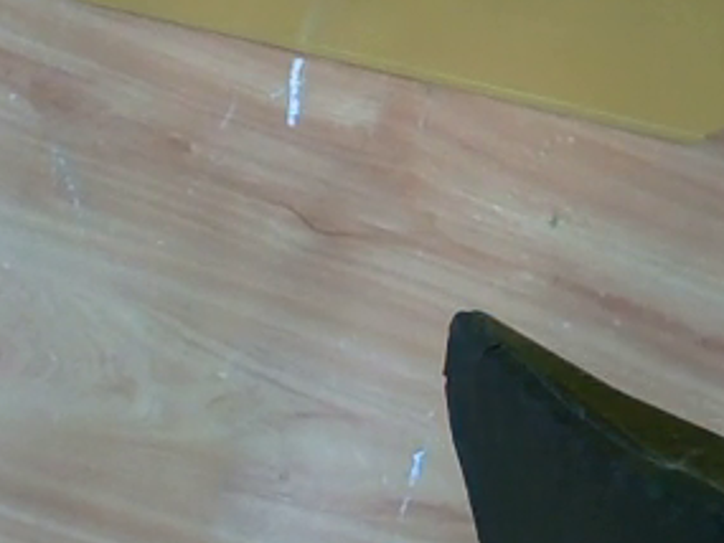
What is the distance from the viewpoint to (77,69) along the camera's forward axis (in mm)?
351

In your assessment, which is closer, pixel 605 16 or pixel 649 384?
pixel 605 16

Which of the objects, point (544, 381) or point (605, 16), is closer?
point (544, 381)

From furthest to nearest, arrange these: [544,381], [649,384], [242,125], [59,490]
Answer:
[649,384] > [242,125] > [59,490] > [544,381]

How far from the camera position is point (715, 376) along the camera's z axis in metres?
0.393

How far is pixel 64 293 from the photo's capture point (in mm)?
344

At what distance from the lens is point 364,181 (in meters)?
0.370

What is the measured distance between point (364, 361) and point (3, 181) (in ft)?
0.480

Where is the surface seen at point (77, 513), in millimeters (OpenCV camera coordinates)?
(-100, 85, 340)

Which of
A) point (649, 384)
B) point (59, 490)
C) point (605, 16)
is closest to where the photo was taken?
point (605, 16)

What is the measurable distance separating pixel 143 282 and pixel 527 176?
148 millimetres

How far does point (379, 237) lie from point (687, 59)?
11.9 centimetres

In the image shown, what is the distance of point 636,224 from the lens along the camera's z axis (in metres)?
0.391

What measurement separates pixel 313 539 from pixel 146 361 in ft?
0.282

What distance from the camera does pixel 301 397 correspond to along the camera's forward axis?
36.0cm

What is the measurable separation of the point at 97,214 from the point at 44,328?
4.5 cm

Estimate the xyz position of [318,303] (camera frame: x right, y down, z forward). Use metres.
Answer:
(-0.017, 0.011, 0.363)

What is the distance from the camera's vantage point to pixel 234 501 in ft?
1.156

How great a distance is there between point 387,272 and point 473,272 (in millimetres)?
32

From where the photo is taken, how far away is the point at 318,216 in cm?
36.6

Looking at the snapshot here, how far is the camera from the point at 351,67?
14.67 inches

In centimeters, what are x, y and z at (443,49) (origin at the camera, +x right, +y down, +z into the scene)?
(2.7, -7.5, 33.9)

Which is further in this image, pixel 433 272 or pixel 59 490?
pixel 433 272
